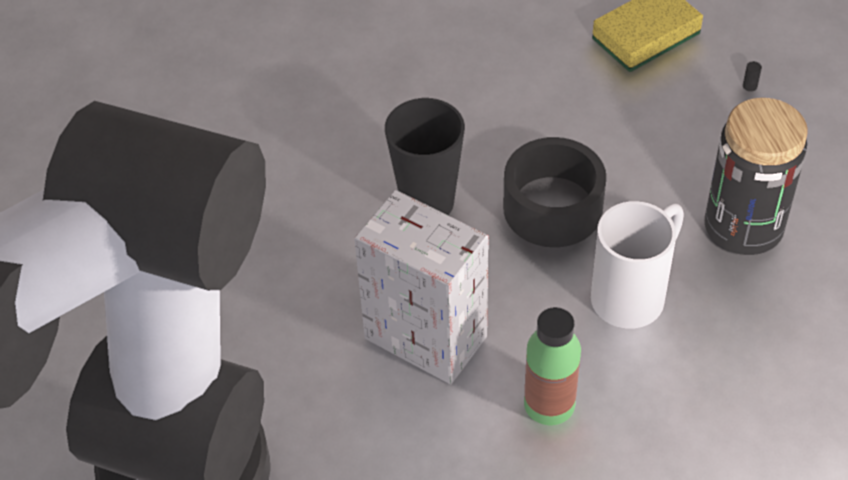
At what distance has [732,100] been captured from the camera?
147.4 centimetres

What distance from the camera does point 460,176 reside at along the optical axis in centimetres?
142.3

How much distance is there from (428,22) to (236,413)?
22.71 inches

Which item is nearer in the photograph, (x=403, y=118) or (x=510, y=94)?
(x=403, y=118)

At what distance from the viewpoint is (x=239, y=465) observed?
1.172m

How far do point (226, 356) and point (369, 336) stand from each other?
0.128 m

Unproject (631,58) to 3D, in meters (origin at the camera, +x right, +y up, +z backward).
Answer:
(0.210, 0.183, -1.486)

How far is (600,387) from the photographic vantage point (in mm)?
1273

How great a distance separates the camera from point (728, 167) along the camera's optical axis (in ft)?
4.191

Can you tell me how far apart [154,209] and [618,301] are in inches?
18.52

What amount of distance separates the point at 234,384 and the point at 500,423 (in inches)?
10.07

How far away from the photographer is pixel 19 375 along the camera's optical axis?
40.00 inches

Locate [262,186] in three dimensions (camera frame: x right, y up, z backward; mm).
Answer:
(-116, 38, -1055)

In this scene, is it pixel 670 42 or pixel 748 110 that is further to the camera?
pixel 670 42

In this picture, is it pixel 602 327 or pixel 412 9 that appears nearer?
pixel 602 327

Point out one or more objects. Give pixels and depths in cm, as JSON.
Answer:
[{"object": "cap", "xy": [752, 76], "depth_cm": 146.4}]

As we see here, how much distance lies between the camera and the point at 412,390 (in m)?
1.276

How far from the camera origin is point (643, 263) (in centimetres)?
123.3
